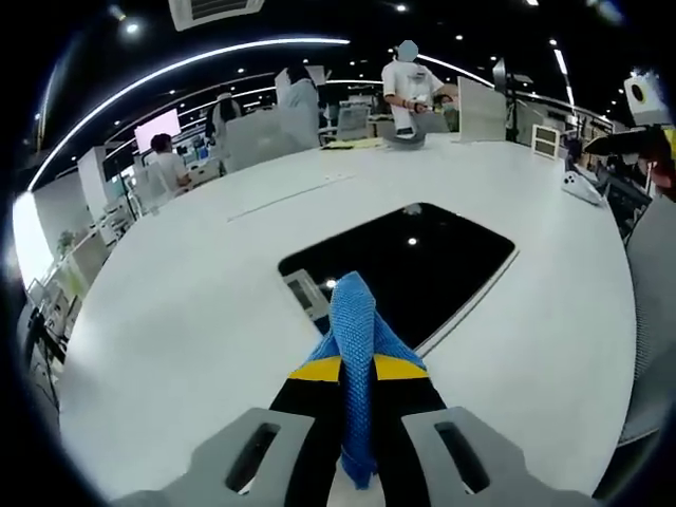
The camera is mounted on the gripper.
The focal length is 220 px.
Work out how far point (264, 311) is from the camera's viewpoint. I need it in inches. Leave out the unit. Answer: 7.1
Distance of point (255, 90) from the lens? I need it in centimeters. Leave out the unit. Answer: 438.0
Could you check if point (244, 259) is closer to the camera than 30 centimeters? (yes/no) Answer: Yes.
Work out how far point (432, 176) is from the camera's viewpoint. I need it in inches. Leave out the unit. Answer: 17.0
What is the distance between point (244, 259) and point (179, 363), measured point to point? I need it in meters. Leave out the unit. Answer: 0.150
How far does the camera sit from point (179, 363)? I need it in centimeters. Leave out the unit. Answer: 13.4
